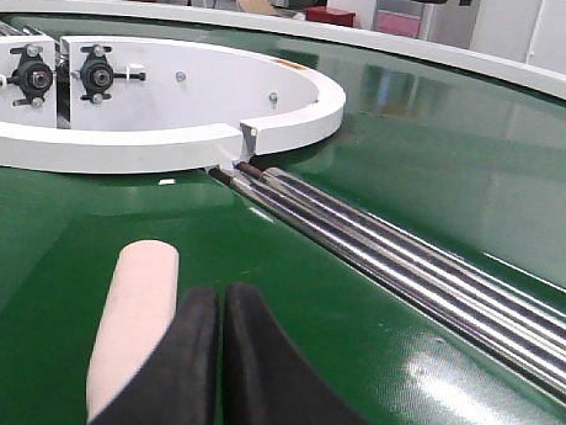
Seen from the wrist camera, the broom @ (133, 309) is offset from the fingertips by 4.4 cm to the left.
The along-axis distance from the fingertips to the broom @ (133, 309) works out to 17.4 cm.
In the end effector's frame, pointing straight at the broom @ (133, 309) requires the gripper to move down.
